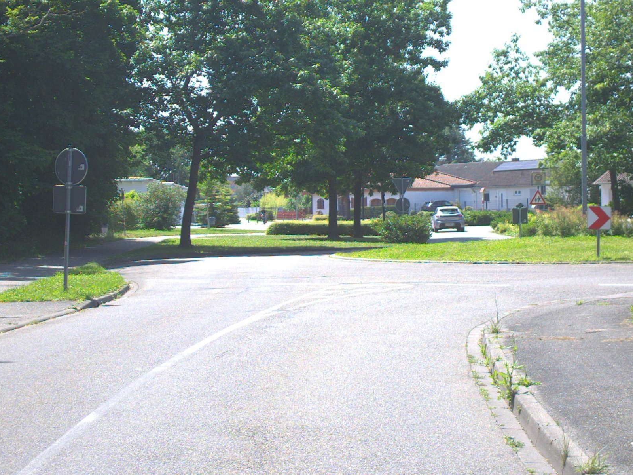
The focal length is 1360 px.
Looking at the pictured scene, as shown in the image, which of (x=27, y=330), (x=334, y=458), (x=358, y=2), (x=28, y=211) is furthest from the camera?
(x=358, y=2)

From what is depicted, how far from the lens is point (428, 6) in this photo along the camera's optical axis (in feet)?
201

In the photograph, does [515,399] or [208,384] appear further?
[208,384]

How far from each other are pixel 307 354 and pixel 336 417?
411 centimetres

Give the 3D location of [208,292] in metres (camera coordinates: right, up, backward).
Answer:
(-1.97, -1.00, -24.79)

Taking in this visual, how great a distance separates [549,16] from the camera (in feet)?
193

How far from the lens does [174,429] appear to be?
369 inches

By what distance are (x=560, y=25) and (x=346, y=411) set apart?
170ft

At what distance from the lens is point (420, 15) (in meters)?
59.2

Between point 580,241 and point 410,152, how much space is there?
936 inches

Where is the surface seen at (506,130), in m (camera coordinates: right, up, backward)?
(8.72, 4.87, -62.40)

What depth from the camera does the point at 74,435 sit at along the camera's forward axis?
9.15 m

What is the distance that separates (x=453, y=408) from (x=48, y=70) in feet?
96.8

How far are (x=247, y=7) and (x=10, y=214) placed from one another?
34.5 ft

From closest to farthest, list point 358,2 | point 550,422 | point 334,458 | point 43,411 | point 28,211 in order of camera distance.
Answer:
1. point 334,458
2. point 550,422
3. point 43,411
4. point 28,211
5. point 358,2

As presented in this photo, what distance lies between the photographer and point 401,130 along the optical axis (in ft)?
191

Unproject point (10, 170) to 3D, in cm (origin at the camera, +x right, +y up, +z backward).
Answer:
(-805, 175, -3553)

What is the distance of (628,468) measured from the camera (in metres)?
7.62

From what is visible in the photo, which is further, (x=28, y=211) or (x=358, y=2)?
(x=358, y=2)

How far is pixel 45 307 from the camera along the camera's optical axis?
20846mm

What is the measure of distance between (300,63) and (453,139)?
58.5 feet

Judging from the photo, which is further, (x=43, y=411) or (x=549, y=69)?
(x=549, y=69)

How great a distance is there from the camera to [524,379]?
11.2m
